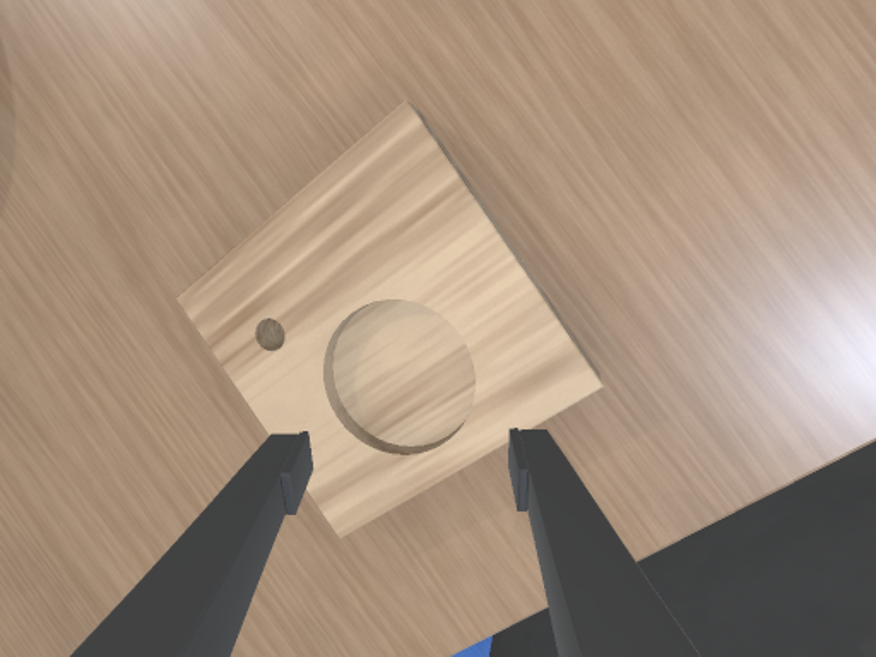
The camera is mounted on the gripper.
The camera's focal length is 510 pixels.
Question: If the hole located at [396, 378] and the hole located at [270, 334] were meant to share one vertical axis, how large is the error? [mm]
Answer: 44 mm

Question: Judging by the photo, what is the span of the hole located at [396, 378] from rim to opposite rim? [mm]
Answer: 49 mm

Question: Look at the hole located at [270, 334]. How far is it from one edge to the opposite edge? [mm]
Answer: 11 mm

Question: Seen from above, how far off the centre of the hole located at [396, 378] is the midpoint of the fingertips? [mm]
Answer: 16 mm

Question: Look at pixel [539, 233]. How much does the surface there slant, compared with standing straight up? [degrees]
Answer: 90 degrees

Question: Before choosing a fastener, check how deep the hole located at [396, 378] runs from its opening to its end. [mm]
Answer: 7 mm

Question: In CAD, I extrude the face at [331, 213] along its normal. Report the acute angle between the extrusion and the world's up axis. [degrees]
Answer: 0 degrees

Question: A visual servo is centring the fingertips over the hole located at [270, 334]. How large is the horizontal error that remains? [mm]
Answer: 58 mm

